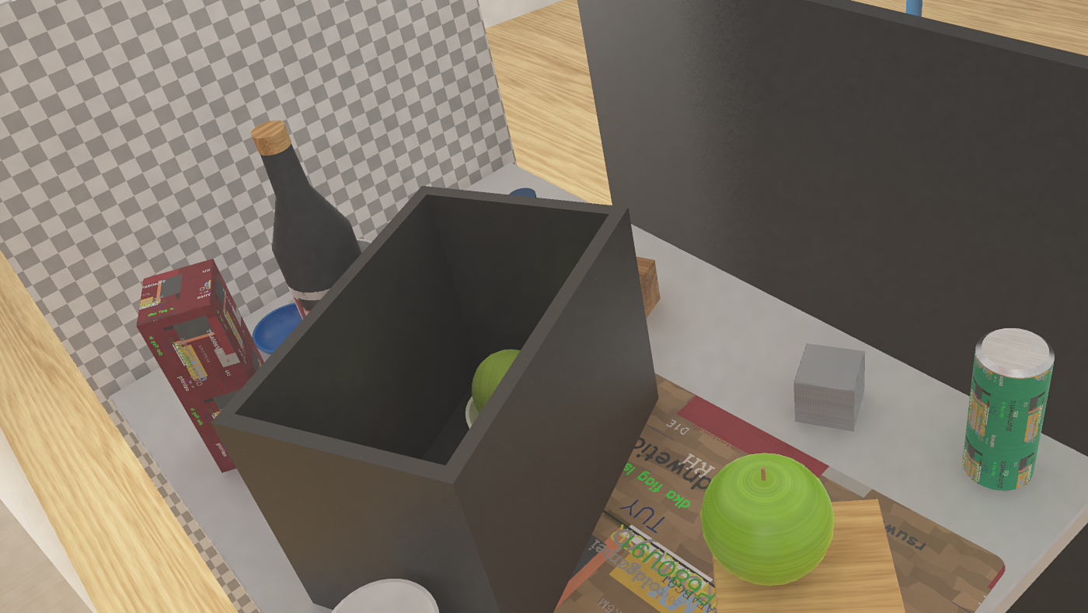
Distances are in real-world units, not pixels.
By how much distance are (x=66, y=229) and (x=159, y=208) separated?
9.5 centimetres

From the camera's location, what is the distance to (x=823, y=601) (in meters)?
0.612

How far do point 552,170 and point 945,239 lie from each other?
1.639m

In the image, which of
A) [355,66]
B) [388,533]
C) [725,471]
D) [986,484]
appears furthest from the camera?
[355,66]

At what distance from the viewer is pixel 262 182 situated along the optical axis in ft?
3.688

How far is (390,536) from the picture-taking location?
698 mm

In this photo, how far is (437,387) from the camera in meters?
0.948

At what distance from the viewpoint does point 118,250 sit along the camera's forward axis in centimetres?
105.2

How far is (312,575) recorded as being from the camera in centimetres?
80.1

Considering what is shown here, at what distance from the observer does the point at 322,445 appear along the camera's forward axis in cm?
66.3

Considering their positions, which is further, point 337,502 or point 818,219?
point 818,219

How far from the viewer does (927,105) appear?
0.958m

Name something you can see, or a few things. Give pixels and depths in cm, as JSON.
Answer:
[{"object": "cube", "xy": [829, 387], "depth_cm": 85.1}, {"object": "can", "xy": [1006, 408], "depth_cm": 73.8}]

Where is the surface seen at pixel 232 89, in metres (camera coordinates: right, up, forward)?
(-0.330, 0.230, 1.058)

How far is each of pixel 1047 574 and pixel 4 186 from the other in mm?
1210

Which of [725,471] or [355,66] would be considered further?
[355,66]

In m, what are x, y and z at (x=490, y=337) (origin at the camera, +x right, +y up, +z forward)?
(-0.052, -0.030, 0.977)

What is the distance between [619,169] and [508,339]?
55.0 centimetres
